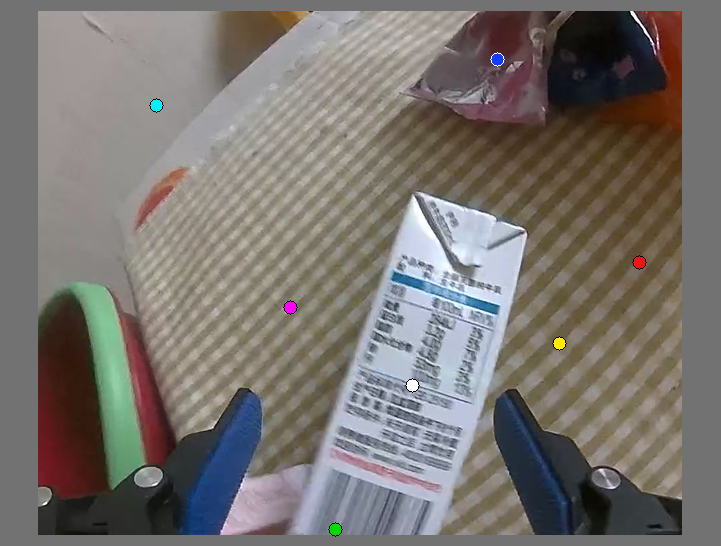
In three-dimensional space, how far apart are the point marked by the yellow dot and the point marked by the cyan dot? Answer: 56 cm
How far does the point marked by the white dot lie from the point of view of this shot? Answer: 10 cm
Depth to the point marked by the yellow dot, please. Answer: 14 cm
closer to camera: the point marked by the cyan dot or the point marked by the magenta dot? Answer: The point marked by the magenta dot
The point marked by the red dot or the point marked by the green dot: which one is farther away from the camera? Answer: The point marked by the red dot
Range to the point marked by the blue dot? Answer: 17 cm
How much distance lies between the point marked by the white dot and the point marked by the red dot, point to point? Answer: 11 cm
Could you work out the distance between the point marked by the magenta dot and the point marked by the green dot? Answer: 12 cm
